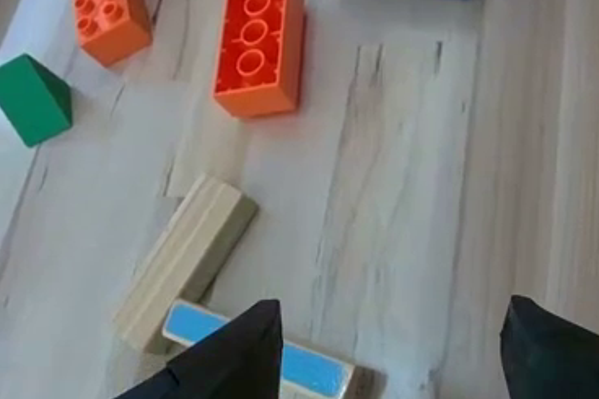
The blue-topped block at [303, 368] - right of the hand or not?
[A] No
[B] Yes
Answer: [A]
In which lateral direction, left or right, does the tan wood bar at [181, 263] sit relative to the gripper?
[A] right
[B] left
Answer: [B]
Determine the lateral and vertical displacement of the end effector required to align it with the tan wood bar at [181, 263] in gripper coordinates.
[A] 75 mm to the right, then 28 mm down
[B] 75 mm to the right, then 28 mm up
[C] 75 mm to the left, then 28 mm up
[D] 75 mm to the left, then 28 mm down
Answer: [D]
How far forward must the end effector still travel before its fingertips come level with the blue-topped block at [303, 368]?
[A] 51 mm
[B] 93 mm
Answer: [A]
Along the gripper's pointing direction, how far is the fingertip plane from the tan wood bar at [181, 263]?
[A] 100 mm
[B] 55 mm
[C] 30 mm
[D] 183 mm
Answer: [A]
